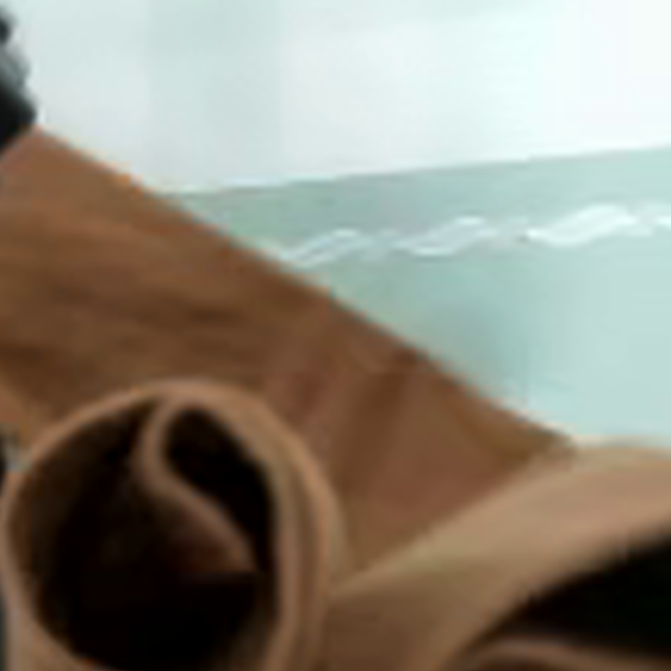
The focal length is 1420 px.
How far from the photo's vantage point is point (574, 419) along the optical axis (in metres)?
0.413

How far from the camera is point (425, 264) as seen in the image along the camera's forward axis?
426mm

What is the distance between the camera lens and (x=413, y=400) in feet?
1.361

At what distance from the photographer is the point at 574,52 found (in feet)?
1.380

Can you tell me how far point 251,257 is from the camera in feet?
1.421

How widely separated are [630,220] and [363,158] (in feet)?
0.253

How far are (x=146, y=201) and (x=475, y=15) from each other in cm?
10.7

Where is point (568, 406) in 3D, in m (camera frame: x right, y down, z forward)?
(0.065, 0.021, 0.413)

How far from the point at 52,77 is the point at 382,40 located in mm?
103

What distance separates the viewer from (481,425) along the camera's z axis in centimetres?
41.1

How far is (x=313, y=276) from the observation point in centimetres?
43.3

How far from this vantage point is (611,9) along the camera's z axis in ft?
1.377

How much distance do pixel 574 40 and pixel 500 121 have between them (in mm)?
28

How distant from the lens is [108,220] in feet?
1.427

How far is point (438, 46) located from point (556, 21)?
3.2cm

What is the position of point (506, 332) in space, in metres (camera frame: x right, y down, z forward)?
(0.048, 0.000, 0.419)

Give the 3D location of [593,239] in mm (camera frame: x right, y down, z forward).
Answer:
(70, -25, 415)

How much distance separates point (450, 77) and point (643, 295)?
83 millimetres
